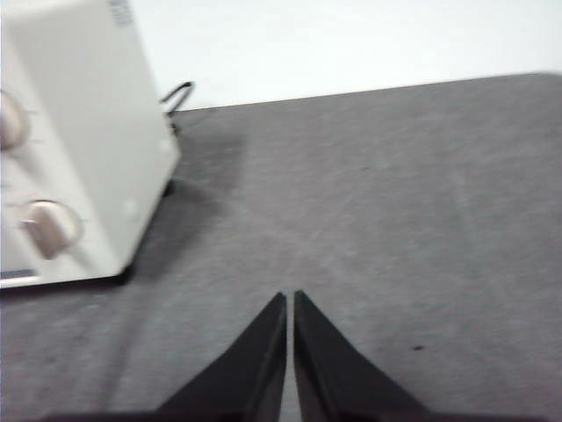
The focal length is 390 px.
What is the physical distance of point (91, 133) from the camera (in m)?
0.269

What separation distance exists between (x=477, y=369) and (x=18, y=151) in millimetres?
297

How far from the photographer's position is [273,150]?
0.514 meters

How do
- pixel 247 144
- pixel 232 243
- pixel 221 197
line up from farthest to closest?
1. pixel 247 144
2. pixel 221 197
3. pixel 232 243

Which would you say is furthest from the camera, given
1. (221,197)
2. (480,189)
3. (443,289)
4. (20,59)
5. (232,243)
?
(221,197)

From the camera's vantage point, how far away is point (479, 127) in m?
0.498

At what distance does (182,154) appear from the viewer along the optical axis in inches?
21.28

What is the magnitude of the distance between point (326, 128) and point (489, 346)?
0.380 metres

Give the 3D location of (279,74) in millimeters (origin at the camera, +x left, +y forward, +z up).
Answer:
(14, 656, 224)

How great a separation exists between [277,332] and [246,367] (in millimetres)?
17

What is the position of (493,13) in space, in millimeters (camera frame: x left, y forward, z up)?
(-313, 605, 299)

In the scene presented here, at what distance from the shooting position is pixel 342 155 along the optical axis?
47.9 centimetres

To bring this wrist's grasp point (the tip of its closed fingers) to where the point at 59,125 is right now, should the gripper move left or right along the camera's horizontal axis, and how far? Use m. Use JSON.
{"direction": "left", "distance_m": 0.136}

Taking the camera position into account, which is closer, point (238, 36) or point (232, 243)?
point (232, 243)

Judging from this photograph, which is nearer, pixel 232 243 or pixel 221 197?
pixel 232 243

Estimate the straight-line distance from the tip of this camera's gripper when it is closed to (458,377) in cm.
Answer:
15.3

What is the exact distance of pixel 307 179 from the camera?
1.438ft

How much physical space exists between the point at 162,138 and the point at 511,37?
563 millimetres

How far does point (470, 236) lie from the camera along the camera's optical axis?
0.324 m

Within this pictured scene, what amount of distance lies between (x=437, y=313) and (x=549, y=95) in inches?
18.15

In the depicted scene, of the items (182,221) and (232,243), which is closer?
(232,243)

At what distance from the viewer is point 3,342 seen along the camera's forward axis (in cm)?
28.9

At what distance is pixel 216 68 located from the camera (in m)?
0.651

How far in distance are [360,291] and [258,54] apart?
478mm

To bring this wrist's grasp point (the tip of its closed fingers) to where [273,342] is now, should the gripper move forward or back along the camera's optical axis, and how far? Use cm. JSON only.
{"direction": "back", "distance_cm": 3.3}

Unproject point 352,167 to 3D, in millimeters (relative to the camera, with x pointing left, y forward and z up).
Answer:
(-73, 450, 48)

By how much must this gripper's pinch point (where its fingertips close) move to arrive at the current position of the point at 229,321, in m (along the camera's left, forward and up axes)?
(0.042, 0.157, -0.049)
